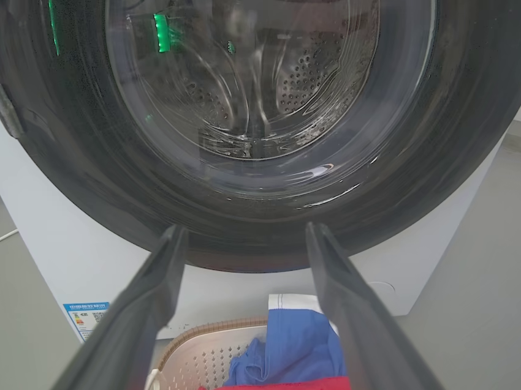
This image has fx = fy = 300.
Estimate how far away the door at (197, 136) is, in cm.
29.0
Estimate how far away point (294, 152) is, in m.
0.400
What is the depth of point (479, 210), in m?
0.928
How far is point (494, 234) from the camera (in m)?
0.839
